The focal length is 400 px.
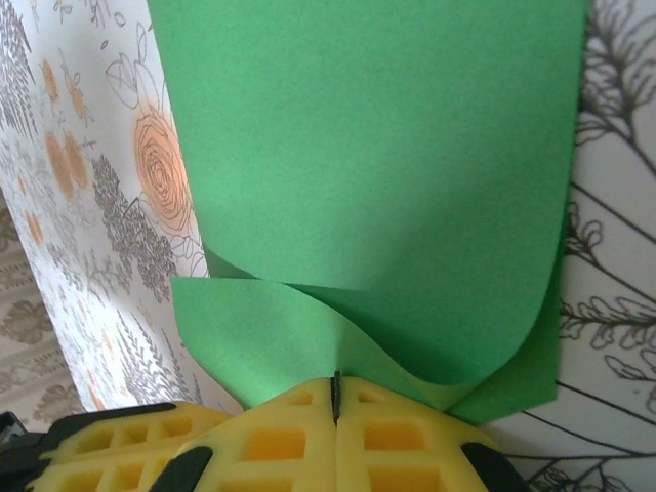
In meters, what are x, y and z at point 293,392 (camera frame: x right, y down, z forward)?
(-0.008, 0.030, 0.081)

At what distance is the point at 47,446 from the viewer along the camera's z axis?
0.123 m

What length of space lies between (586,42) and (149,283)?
178mm

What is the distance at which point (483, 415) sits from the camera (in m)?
0.068

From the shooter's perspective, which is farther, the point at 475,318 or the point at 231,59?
the point at 231,59

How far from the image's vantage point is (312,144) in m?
0.077

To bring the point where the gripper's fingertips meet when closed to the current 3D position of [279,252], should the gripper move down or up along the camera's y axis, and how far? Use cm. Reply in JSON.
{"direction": "up", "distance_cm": 3.4}

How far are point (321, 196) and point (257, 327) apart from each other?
0.157ft

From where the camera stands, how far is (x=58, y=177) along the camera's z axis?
0.807 ft

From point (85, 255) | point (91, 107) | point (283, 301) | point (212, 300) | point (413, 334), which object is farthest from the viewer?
point (85, 255)

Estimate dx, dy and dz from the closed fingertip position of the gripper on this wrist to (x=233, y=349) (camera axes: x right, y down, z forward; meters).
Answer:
(-0.030, -0.005, 0.026)

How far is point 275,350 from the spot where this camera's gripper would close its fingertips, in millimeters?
23

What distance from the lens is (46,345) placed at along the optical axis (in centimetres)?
58.7

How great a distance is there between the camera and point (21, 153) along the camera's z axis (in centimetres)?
31.5

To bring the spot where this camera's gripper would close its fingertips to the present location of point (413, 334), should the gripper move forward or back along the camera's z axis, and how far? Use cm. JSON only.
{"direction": "back", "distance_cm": 2.0}

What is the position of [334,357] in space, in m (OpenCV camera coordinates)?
(0.001, 0.025, 0.091)

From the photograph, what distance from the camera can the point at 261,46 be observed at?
0.078m

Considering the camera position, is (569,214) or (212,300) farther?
(212,300)

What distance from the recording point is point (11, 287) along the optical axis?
554 millimetres

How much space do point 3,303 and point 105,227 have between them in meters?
0.492

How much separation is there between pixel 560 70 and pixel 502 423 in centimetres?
5.4

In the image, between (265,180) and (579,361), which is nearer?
(579,361)

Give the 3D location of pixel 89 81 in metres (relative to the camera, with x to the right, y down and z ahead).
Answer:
(-0.095, -0.065, 0.157)

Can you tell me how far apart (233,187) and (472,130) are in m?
0.063

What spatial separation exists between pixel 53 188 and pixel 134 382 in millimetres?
141

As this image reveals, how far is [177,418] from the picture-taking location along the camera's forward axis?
136mm

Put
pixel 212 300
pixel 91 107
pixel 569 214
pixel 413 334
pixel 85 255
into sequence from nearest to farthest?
pixel 569 214
pixel 413 334
pixel 212 300
pixel 91 107
pixel 85 255
